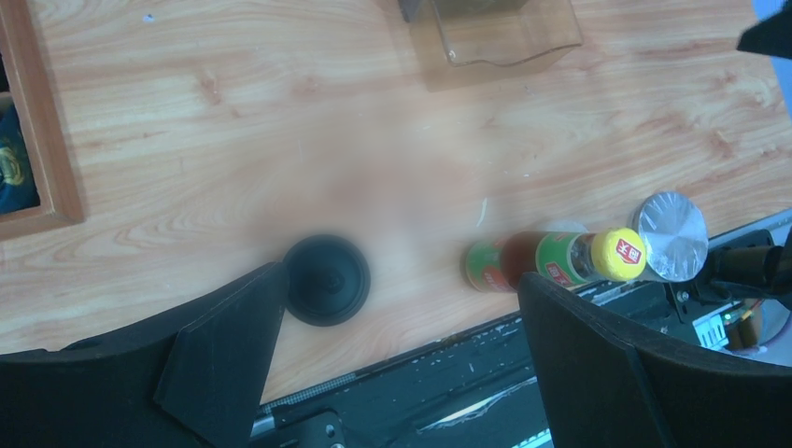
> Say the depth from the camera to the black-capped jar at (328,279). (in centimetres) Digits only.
26.2
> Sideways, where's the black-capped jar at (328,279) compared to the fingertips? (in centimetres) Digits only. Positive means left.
4.9
